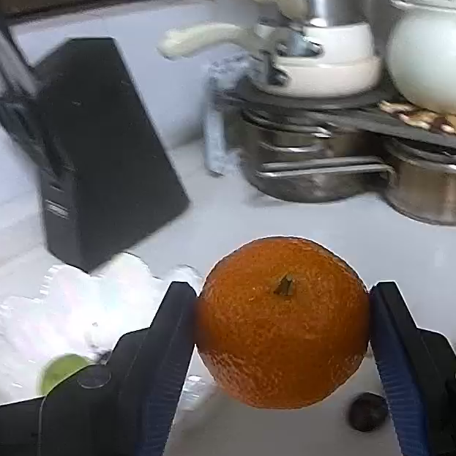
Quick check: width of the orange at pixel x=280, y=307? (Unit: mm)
Looks like 43 mm.
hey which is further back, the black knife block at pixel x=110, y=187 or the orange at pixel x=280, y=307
The more distant is the black knife block.
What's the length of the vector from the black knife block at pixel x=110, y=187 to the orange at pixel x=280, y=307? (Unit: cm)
Approximately 38.3 cm.
